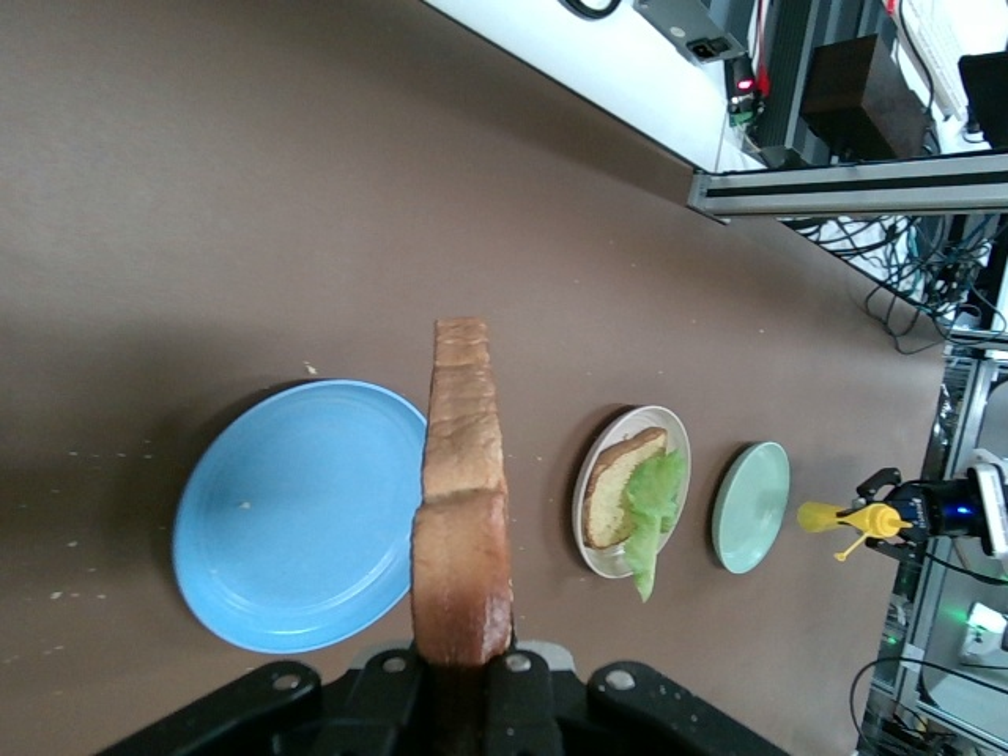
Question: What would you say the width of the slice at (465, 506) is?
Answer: Something like 0.7 inches.

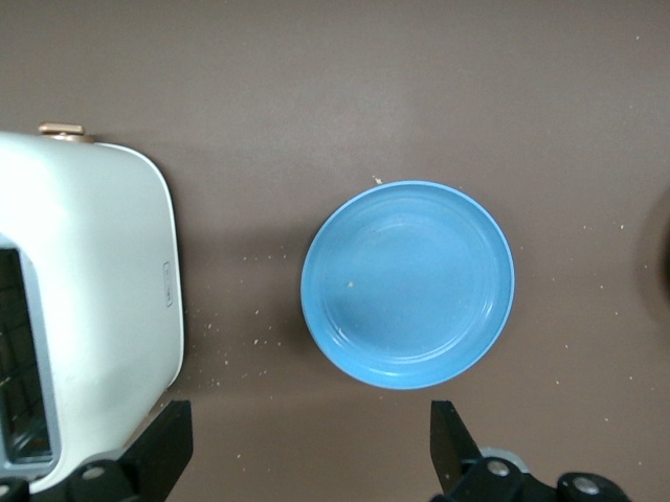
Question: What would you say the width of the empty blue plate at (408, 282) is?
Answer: Something like 7.8 inches.

